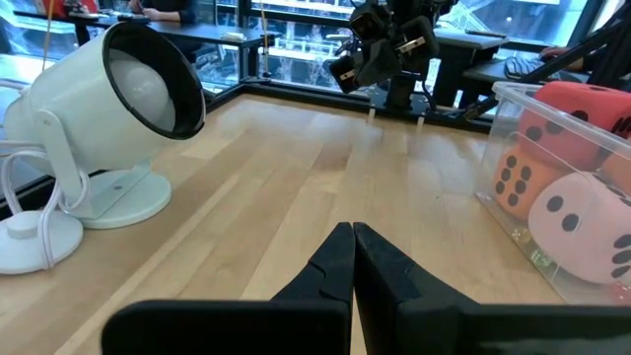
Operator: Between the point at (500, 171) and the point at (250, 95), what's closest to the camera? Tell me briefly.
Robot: The point at (500, 171).
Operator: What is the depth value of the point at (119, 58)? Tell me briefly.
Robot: The depth is 30.3 centimeters.
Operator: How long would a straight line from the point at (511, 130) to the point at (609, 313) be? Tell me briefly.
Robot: approx 45.7 centimeters
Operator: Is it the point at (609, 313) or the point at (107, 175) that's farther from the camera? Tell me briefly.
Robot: That would be the point at (107, 175).
